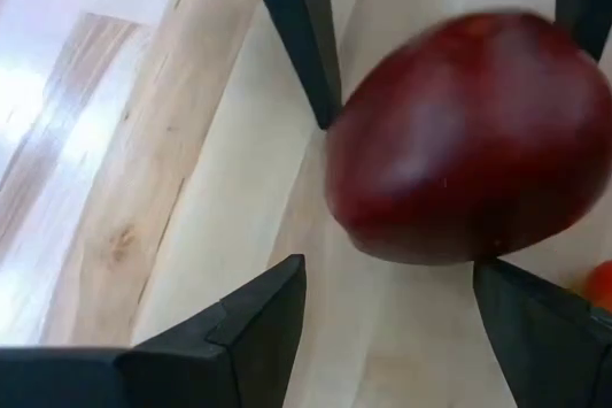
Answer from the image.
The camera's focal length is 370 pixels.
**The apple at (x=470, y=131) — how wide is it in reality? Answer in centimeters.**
7.3 cm.

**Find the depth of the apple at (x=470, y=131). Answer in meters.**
0.080 m.

